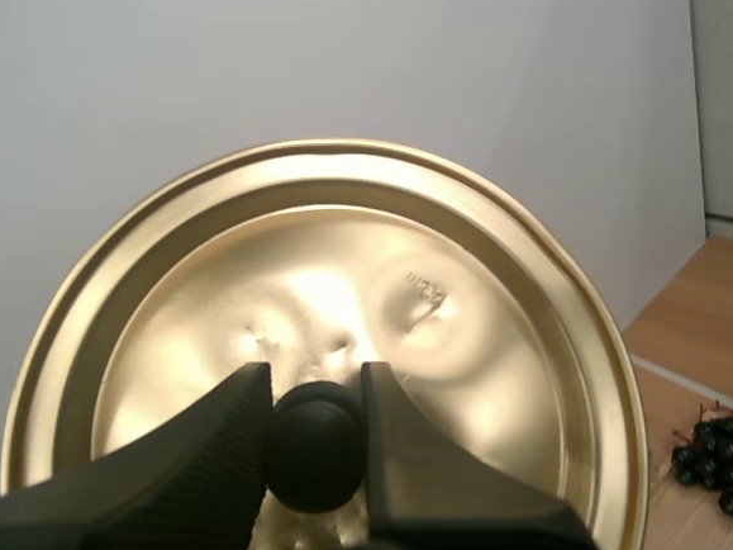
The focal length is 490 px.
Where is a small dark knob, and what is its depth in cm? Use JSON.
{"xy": [317, 436], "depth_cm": 11.5}
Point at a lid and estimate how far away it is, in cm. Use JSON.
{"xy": [325, 256], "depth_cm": 15.0}
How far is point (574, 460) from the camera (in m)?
0.134
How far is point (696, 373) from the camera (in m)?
0.613
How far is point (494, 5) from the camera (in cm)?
42.7
